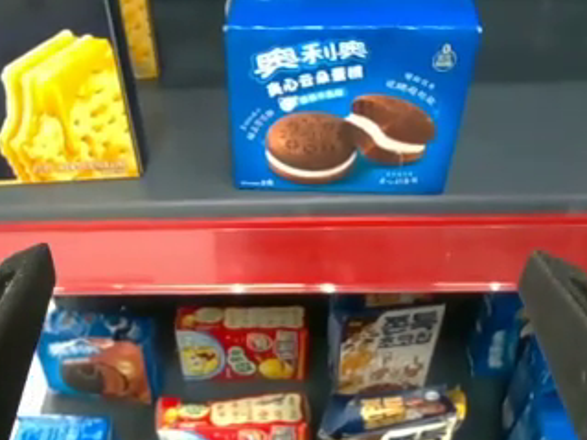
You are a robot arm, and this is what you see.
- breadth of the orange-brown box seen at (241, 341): 14.7 cm
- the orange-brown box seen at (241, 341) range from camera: 68.4 cm
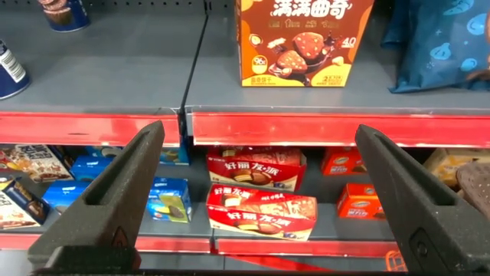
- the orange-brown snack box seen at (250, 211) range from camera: 52.9 cm
